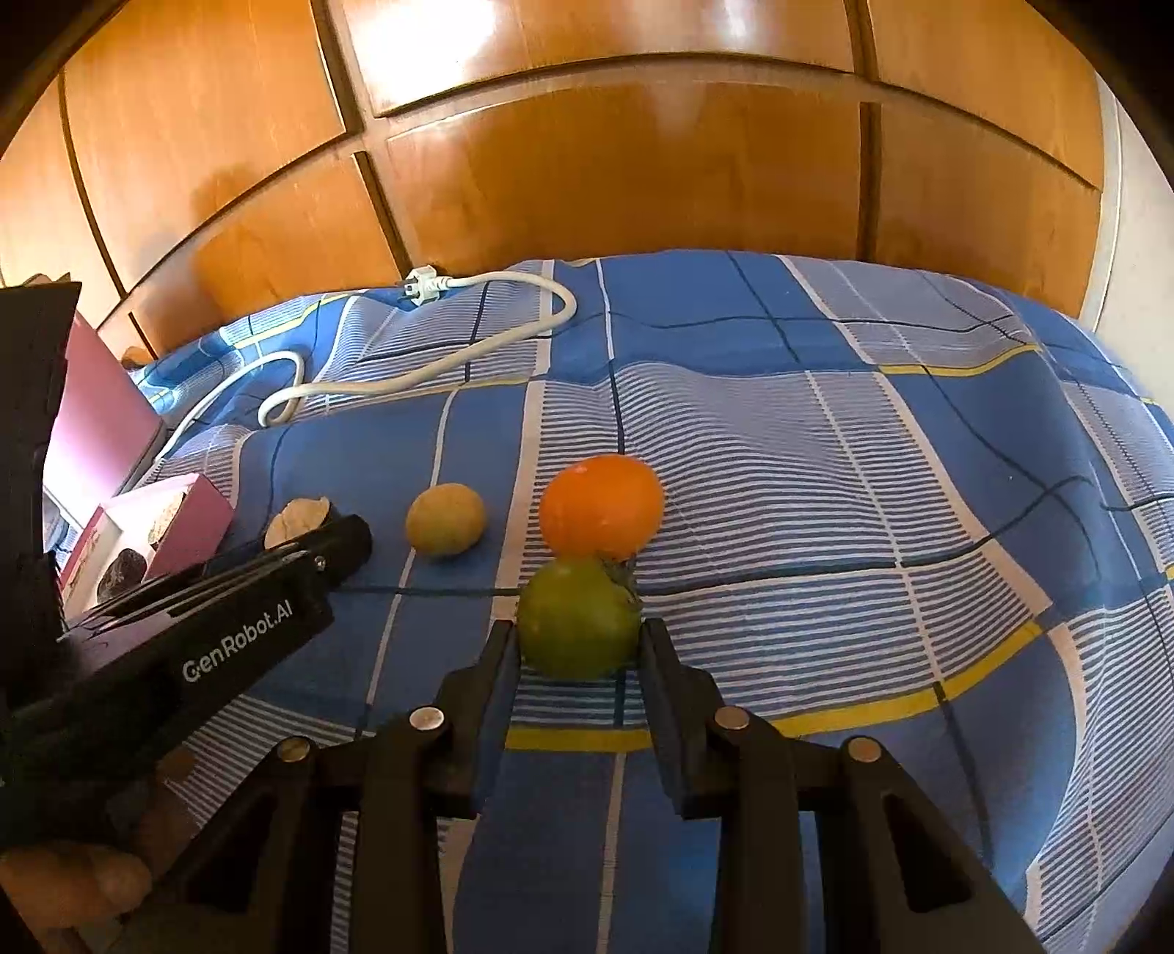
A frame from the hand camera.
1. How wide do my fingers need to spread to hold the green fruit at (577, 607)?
31 mm
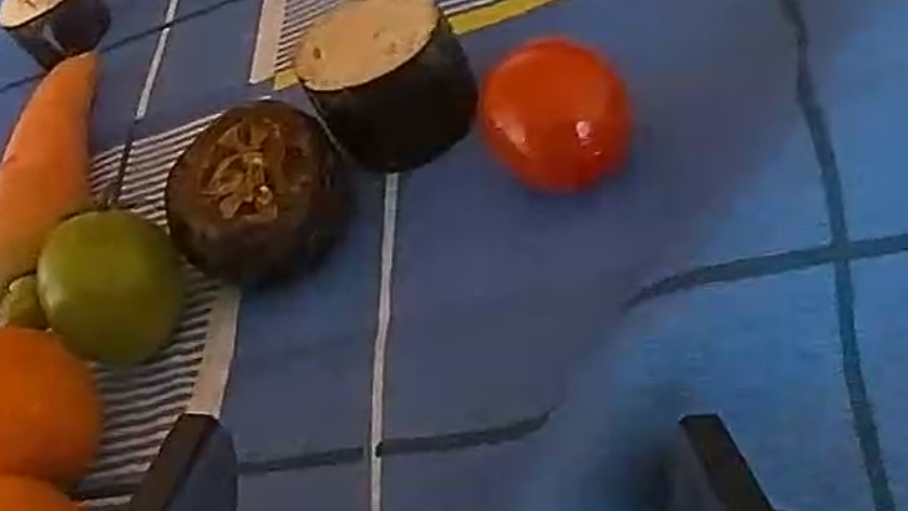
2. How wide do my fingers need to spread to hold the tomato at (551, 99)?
30 mm
